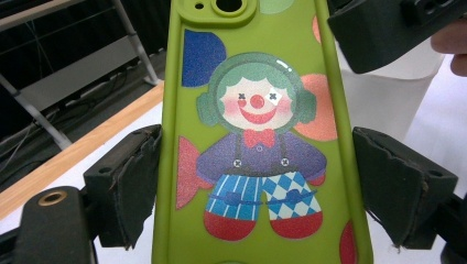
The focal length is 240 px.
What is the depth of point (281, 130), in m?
0.09
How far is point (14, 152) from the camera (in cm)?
155.0
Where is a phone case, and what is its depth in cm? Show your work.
Location: (258, 205)
Opposite edges: (163, 132), (350, 132)
Span in the image = 350 - 163 = 187 px
Physical span ≈ 6.7 cm
Depth = focal length · physical span / span in the image = 240 · 6.7 / 187 = 8.6 cm
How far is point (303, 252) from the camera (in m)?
0.08
